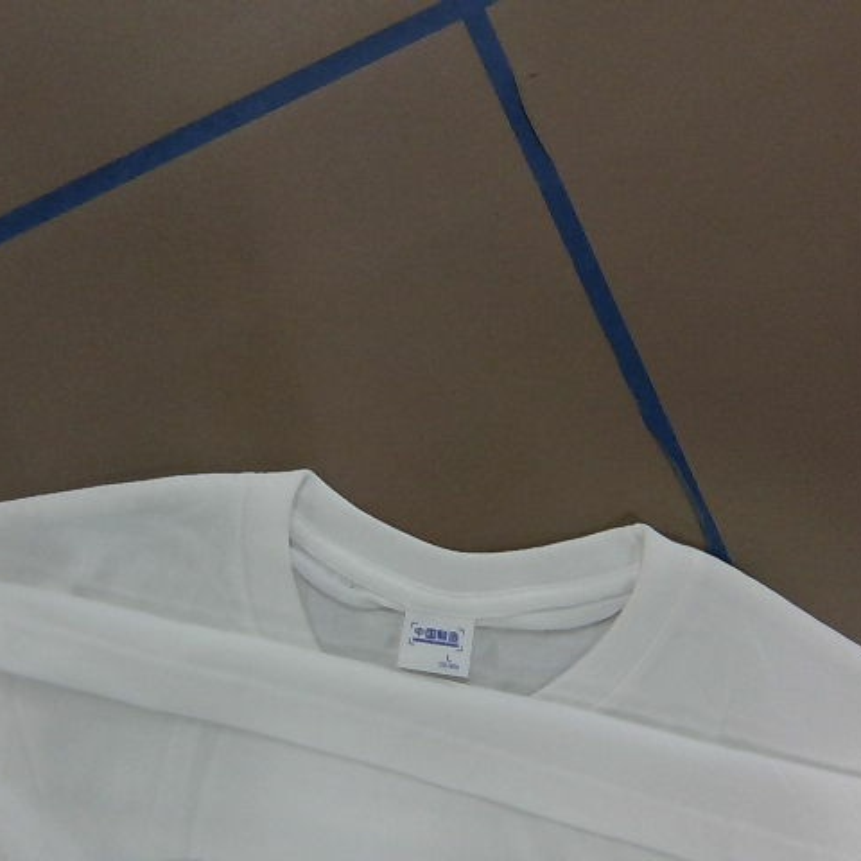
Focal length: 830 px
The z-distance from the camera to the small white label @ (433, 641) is 35 centimetres.
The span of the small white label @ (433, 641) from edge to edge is 3 centimetres.
